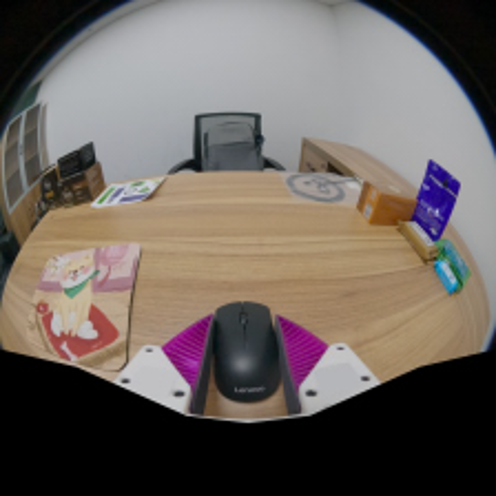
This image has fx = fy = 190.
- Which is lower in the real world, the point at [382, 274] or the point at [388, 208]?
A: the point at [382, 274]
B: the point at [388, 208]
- A
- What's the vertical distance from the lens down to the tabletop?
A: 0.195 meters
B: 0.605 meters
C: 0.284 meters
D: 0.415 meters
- A
